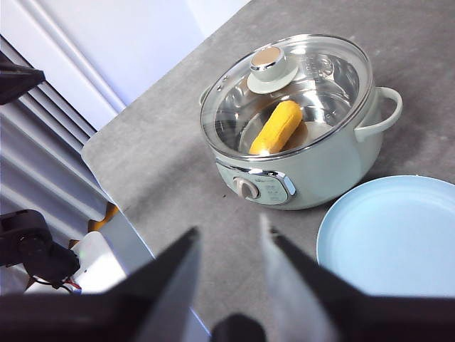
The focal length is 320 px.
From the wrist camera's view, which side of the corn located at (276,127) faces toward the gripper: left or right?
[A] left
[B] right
A
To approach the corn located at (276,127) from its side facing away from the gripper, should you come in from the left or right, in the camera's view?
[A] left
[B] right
B
